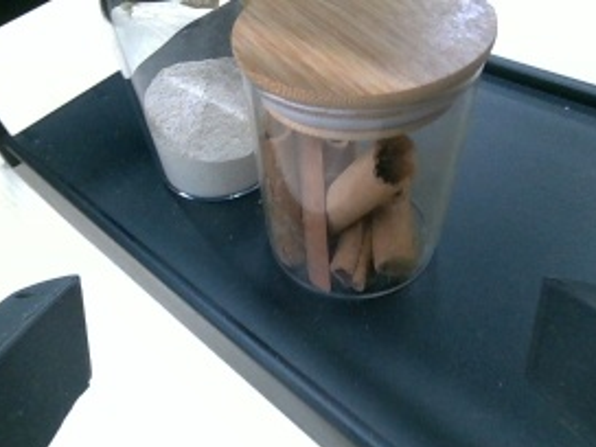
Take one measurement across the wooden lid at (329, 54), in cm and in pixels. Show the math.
Actual size ≈ 6.0 cm
Opposite edges: (235, 54), (487, 54)
Size in pixels = 487 - 235 = 252 px
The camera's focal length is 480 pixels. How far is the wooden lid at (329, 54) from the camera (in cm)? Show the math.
Depth = focal length · actual size / size in pixels = 480 · 6.0 / 252 = 11.4 cm
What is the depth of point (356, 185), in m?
0.133
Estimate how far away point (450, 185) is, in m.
0.150
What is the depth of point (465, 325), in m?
0.159
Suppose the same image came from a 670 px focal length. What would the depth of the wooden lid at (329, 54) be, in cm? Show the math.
Depth = focal length · actual size / size in pixels = 670 · 6.0 / 252 = 16.0 cm
